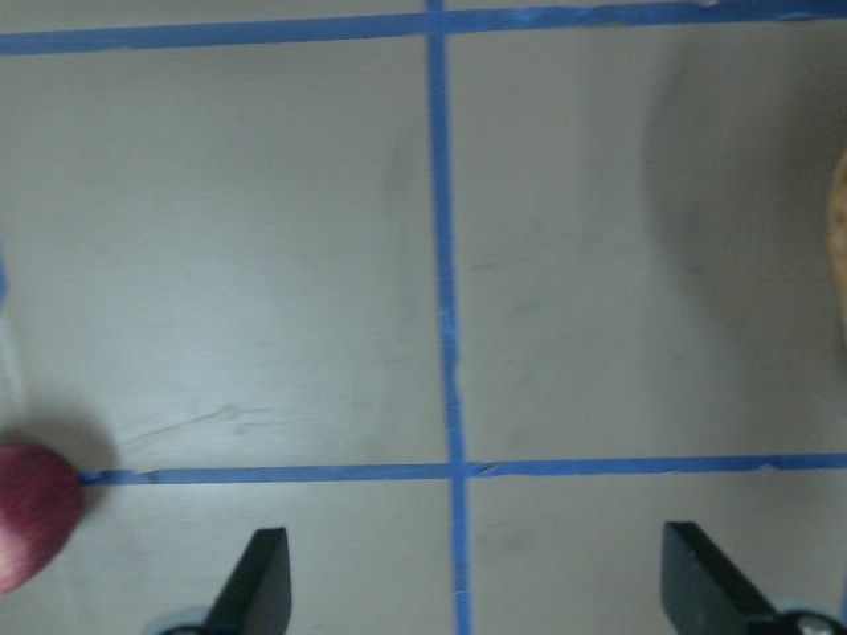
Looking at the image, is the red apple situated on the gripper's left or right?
left
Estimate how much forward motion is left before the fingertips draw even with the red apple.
~6.4 inches
